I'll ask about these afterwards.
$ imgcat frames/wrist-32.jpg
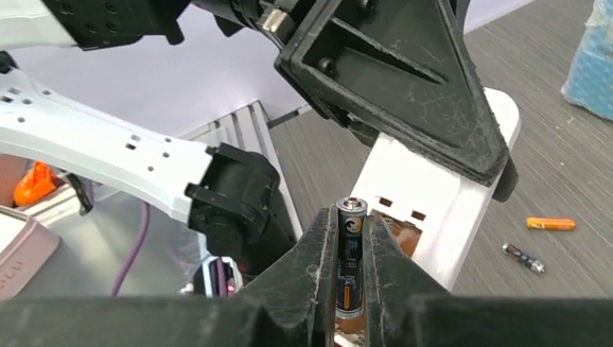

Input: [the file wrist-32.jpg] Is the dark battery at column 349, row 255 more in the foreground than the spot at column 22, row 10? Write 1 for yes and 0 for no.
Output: 1
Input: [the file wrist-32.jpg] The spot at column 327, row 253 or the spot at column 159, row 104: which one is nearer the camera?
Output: spot at column 327, row 253
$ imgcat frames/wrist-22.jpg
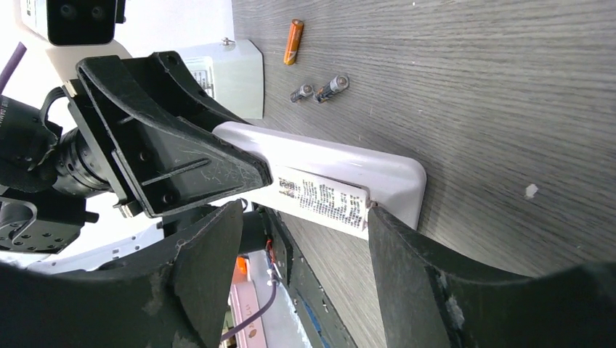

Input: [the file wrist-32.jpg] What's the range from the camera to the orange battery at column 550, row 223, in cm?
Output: 41.5
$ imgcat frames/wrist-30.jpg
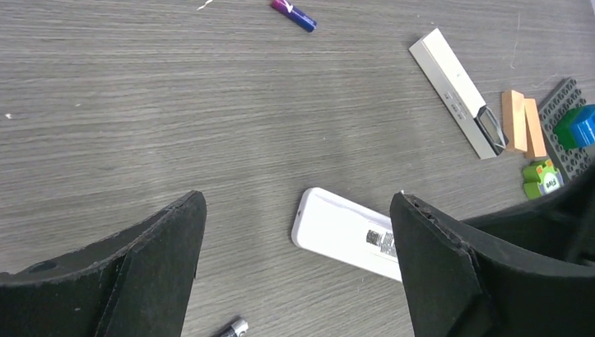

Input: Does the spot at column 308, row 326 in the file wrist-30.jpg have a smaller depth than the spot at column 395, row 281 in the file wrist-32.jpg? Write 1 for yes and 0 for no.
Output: 0
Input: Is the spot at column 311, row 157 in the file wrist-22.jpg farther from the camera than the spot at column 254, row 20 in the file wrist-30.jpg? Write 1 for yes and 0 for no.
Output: 0
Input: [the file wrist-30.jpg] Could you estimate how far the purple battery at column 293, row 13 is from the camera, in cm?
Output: 30.9
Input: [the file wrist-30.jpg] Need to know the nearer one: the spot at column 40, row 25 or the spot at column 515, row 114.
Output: spot at column 40, row 25
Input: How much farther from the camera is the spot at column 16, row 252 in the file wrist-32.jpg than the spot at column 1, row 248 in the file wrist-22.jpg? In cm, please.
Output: 37.9
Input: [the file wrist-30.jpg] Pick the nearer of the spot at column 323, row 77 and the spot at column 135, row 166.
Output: spot at column 135, row 166
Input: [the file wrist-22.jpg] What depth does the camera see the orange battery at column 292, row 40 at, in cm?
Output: 27.6
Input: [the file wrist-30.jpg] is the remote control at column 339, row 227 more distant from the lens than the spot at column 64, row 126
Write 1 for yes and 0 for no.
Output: 1
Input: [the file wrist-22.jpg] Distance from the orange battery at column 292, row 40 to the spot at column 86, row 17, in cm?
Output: 15.1
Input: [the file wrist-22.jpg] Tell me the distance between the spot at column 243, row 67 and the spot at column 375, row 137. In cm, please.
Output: 27.2
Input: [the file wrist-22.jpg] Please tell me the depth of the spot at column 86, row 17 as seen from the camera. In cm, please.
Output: 19.4
